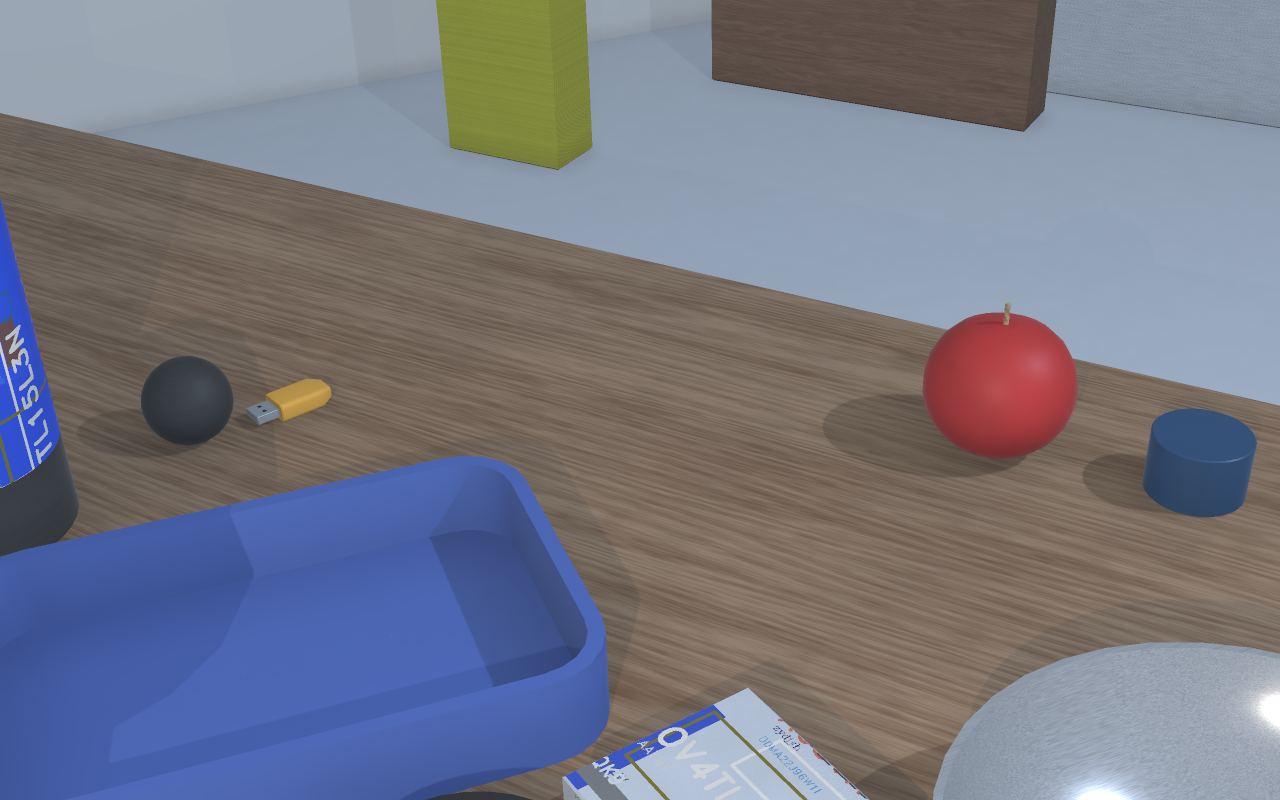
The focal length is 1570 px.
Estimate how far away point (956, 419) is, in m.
0.703
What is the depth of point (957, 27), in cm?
321.5
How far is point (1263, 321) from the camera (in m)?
2.530
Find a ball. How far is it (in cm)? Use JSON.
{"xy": [187, 400], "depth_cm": 73.1}
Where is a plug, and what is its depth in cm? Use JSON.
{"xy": [291, 401], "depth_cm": 77.1}
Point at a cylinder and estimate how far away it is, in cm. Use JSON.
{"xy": [1199, 462], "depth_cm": 67.0}
